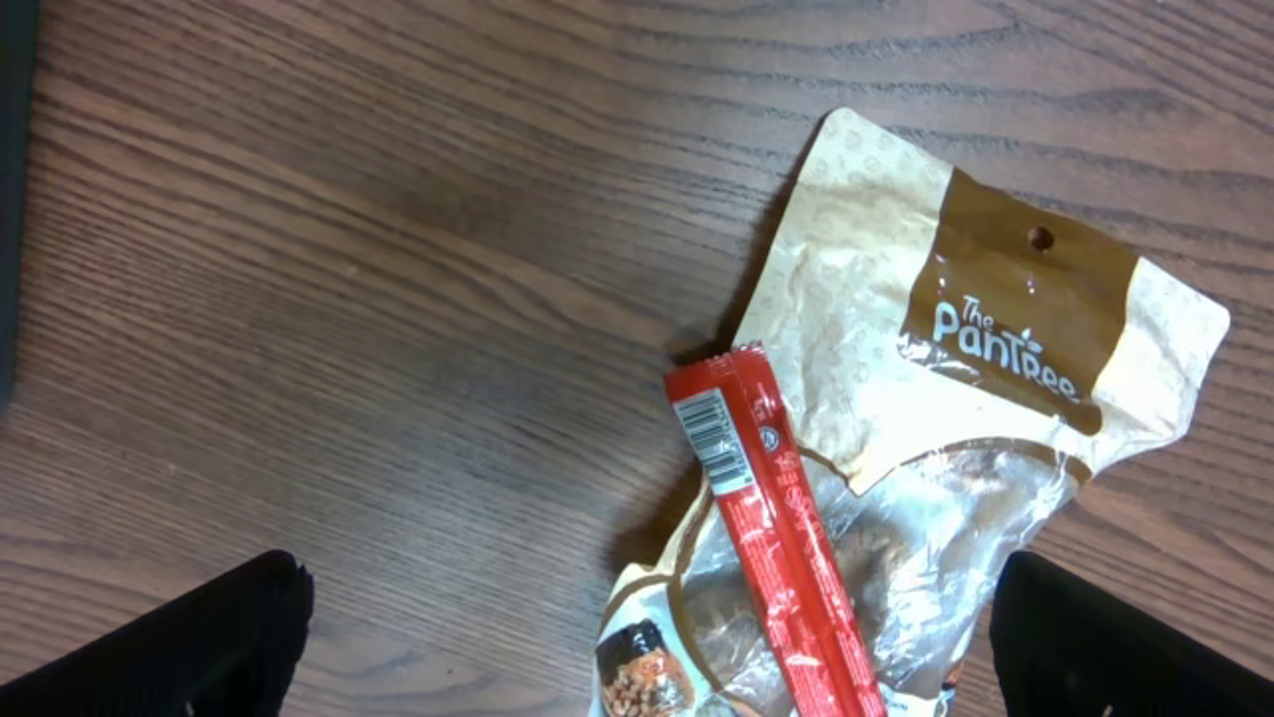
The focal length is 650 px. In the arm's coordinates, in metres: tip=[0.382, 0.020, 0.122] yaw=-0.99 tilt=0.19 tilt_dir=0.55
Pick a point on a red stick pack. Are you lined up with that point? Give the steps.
Red stick pack: pixel (723, 391)
Going straight down, the gripper lands at: (635, 362)
Error right in the image: about 0.027 m
Error up in the image: about -0.005 m
Image right, in the arm's axes = (cos(yaw), sin(yaw)) = (cos(-0.99), sin(-0.99)) = (0.549, -0.836)
Image up, in the arm's axes = (-sin(yaw), cos(yaw)) = (0.836, 0.549)
Move = error right * image right + error up * image up = 0.027 * (0.549, -0.836) + (-0.005) * (0.836, 0.549) = (0.011, -0.025) m
Target = tip + move = (0.382, 0.020) + (0.011, -0.025) = (0.393, -0.005) m
Distance to move = sqrt(0.011^2 + (-0.025)^2) = 0.027 m
Lined up (within 0.02 m)? 0.027 >= 0.02, so no
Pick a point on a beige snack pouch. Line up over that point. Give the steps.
Beige snack pouch: pixel (988, 347)
Going straight down, the gripper lands at: (635, 362)
Error right in the image: about 0.105 m
Error up in the image: about 0.012 m
Image right, in the arm's axes = (cos(yaw), sin(yaw)) = (cos(-0.99), sin(-0.99)) = (0.549, -0.836)
Image up, in the arm's axes = (-sin(yaw), cos(yaw)) = (0.836, 0.549)
Move = error right * image right + error up * image up = 0.105 * (0.549, -0.836) + 0.012 * (0.836, 0.549) = (0.068, -0.081) m
Target = tip + move = (0.382, 0.020) + (0.068, -0.081) = (0.450, -0.061) m
Distance to move = sqrt(0.068^2 + (-0.081)^2) = 0.106 m
Lined up before the move (within 0.02 m)? 0.106 >= 0.02, so no
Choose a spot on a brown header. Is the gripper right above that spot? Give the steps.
Brown header: pixel (1020, 291)
Going straight down, the gripper lands at: (635, 362)
Error right in the image: about 0.115 m
Error up in the image: about 0.028 m
Image right, in the arm's axes = (cos(yaw), sin(yaw)) = (cos(-0.99), sin(-0.99)) = (0.549, -0.836)
Image up, in the arm's axes = (-sin(yaw), cos(yaw)) = (0.836, 0.549)
Move = error right * image right + error up * image up = 0.115 * (0.549, -0.836) + 0.028 * (0.836, 0.549) = (0.087, -0.081) m
Target = tip + move = (0.382, 0.020) + (0.087, -0.081) = (0.469, -0.061) m
Distance to move = sqrt(0.087^2 + (-0.081)^2) = 0.119 m
Lined up (within 0.02 m)? 0.119 >= 0.02, so no
